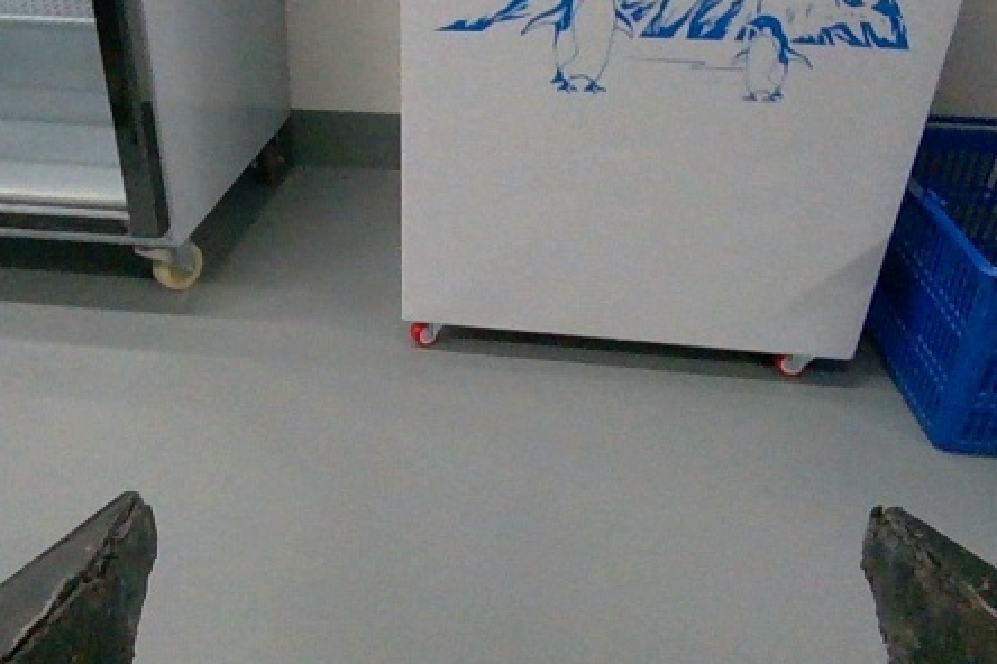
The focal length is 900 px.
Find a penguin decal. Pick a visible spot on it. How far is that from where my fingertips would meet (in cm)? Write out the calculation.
Where the fingertips would meet: at (507, 533), depth ≈ 10.2 cm
Penguin decal: at (766, 57), depth ≈ 78.5 cm
Ahead = object depth - fingertip depth = 78.5 - 10.2 = 68.3 cm
Right of the fingertips ≈ 28.9 cm
Down from the fingertips ≈ -27.5 cm
Straight-line distance = √(ahead² + right² + down²) = √(68.3² + 28.9² + (-27.5)²) = 79.1 cm
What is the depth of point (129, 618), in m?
0.09
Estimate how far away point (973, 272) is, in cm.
77.2
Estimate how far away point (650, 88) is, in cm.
81.5
